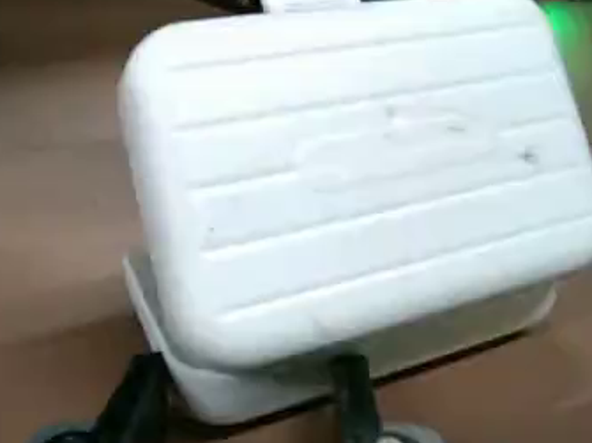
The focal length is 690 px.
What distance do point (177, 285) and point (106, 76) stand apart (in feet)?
1.120

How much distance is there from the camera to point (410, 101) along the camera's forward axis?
0.139 m

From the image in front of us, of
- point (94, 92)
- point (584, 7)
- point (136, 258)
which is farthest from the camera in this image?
point (584, 7)

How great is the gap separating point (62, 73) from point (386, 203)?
361 millimetres

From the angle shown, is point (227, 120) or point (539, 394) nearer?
point (227, 120)

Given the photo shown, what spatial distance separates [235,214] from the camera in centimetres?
12.6

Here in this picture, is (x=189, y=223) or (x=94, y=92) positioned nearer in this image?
(x=189, y=223)

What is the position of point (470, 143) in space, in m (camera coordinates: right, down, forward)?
(0.037, -0.016, 0.143)

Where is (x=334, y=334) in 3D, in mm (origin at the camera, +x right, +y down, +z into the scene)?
(7, 21, 131)

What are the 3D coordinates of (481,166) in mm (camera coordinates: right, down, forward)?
(39, -12, 144)

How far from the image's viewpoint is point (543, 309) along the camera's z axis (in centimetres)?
18.3

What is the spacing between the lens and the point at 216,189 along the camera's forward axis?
0.410 ft

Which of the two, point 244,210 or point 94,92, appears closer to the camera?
point 244,210

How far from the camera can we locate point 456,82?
0.469 feet

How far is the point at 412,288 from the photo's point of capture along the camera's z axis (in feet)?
0.442

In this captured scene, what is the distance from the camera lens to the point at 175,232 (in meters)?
0.123

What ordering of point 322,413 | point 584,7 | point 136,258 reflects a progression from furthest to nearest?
point 584,7 → point 136,258 → point 322,413

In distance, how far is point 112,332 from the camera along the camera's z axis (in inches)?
7.78

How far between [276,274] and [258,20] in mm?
50

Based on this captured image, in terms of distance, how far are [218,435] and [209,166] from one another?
0.232 feet

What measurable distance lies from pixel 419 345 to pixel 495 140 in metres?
0.053

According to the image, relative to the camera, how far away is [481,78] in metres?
0.145

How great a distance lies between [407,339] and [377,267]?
0.114ft
